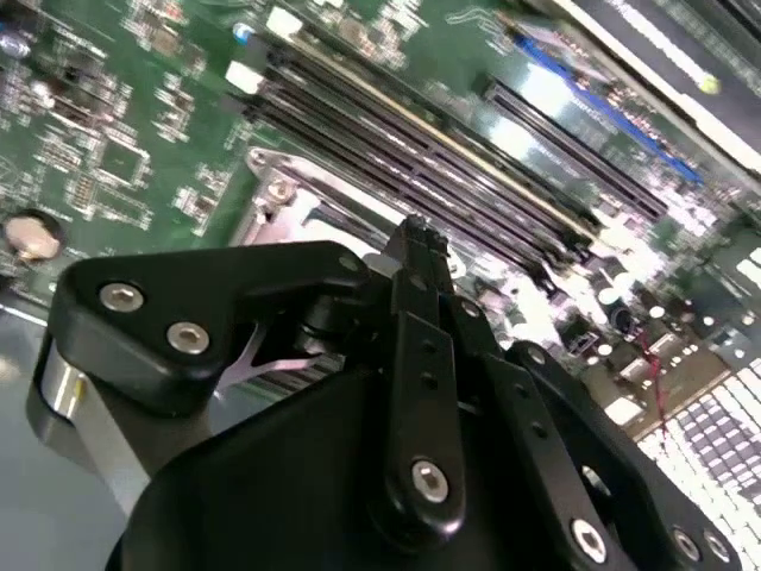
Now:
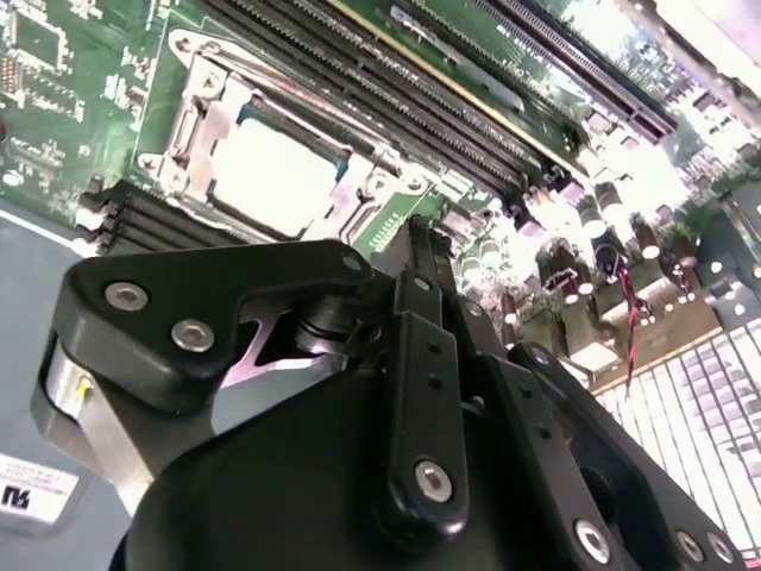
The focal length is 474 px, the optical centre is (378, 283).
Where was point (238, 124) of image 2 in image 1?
[303, 225]
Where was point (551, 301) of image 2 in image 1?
[570, 366]
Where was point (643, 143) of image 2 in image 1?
[643, 222]
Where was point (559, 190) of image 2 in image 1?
[582, 264]
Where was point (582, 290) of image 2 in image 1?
[601, 352]
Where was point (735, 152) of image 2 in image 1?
[710, 226]
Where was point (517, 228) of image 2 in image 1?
[550, 299]
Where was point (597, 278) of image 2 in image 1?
[610, 340]
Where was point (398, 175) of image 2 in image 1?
hidden
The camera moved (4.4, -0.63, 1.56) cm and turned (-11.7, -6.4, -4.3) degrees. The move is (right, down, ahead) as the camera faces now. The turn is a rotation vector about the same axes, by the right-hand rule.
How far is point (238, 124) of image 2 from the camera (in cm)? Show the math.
In image 1: (303, 225)
Lens distortion: small
Corrected for the turn = (303, 225) rotated by (11.7, 6.4, 4.3) degrees = (363, 120)
Disparity in x = 363 − 238 = 125 px
Pixels from centre = 363 − 378 = -15 px
Depth = (focal length × move right − pixels from centre × move ahead) / disparity = (474 × 4.4 − (-15) × 1.56) / 125 = (2085.6 − (-23.4)) / 125 = 2109 / 125 = 16.9 cm
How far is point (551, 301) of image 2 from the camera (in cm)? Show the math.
In image 1: (570, 366)
Lens distortion: small
Corrected for the turn = (570, 366) rotated by (11.7, 6.4, 4.3) degrees = (627, 287)
Disparity in x = 627 − 551 = 76 px
Pixels from centre = 627 − 378 = 249 px
Depth = (focal length × move right − pixels from centre × move ahead) / disparity = (474 × 4.4 − 249 × 1.56) / 76 = (2085.6 − 388.44) / 76 = 1697.16 / 76 = 22.3 cm
